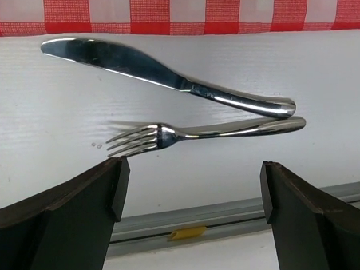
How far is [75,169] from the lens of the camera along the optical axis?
285 mm

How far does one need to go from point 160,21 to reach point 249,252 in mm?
278

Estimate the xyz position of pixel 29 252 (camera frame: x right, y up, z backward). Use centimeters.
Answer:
(-3.6, -2.8, -7.8)

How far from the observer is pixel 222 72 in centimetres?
27.0

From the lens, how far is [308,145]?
0.323 metres

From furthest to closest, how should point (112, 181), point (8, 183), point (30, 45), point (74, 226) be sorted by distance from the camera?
point (8, 183) > point (30, 45) > point (112, 181) > point (74, 226)

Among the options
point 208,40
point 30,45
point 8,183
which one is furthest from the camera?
point 8,183

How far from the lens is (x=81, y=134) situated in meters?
0.271

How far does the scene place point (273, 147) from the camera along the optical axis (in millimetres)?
316

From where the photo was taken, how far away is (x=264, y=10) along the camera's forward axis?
242 mm

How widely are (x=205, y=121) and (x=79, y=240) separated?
19.6 centimetres

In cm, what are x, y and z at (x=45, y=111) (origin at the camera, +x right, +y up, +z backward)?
(-10.7, 1.9, -25.7)

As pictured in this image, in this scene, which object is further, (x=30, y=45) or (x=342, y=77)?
(x=342, y=77)

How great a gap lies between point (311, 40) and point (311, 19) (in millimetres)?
26

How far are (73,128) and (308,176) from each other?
0.821ft

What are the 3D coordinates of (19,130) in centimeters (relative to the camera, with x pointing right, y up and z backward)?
(-12.8, 0.4, -26.0)

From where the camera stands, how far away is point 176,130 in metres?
0.286

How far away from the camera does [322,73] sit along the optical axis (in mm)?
288

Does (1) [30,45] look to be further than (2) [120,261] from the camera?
No

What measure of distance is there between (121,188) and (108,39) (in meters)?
0.133

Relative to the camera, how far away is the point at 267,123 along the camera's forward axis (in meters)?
0.299

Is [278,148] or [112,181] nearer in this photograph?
[112,181]
